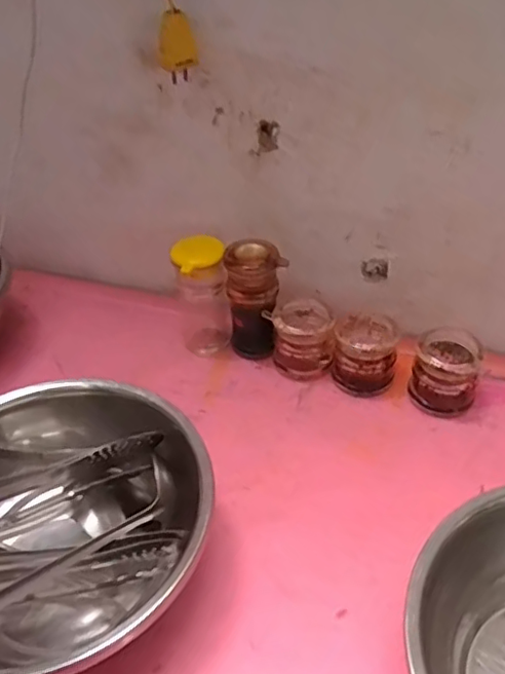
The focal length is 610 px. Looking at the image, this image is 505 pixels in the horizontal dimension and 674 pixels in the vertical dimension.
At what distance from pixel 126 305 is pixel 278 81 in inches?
13.68

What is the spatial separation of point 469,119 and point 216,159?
274mm

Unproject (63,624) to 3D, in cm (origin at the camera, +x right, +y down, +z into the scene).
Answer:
(-15.4, 23.3, 49.1)

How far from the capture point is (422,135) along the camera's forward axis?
582mm

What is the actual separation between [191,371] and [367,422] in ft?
0.69

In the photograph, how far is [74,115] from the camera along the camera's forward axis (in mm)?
716

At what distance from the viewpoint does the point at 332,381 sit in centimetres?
68.9

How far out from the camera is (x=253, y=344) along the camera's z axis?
2.360ft

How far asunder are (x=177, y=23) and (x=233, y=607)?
51.0 centimetres

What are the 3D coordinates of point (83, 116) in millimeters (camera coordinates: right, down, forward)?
(-198, -258, 720)

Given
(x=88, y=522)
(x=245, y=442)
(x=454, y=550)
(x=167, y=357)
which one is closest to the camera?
(x=454, y=550)

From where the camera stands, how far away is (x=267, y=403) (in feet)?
2.19

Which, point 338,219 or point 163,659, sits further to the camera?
point 338,219

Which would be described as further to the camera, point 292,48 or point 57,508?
point 292,48

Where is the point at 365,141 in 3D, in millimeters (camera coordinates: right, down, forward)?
(114, -196, 609)

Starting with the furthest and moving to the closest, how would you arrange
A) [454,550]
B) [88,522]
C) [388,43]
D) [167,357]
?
[167,357], [388,43], [88,522], [454,550]

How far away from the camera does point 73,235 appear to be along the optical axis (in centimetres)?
85.4

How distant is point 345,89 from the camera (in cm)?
58.1

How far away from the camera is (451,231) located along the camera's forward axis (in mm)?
648

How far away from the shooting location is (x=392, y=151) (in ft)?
1.98

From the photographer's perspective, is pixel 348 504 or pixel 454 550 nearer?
pixel 454 550

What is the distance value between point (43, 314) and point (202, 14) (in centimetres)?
41.7

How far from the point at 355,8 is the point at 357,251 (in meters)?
0.25
